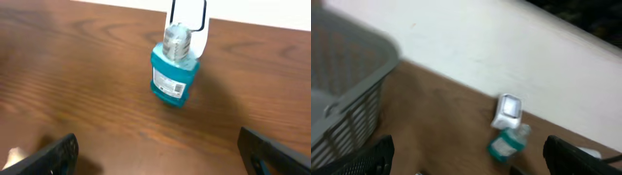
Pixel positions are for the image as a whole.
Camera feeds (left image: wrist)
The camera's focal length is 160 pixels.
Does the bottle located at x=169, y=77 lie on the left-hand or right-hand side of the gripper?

right

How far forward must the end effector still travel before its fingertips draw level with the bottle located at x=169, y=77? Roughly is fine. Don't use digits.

thirteen centimetres

